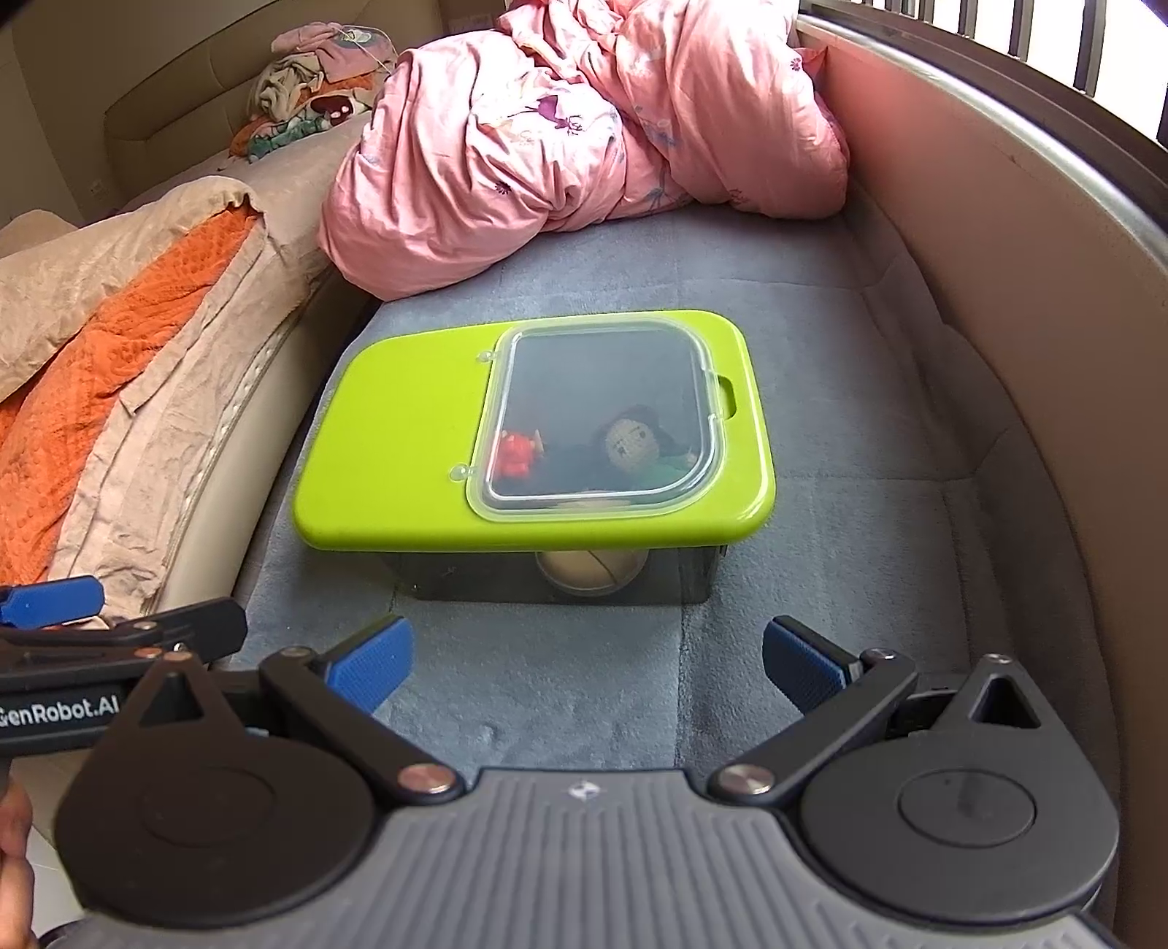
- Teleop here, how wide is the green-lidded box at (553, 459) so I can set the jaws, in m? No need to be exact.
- ~0.25 m
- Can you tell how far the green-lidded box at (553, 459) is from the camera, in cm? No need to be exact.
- ~39 cm
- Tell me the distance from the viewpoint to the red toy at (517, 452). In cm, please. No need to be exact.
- ~40 cm
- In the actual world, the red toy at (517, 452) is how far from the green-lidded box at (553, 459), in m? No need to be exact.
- ~0.03 m
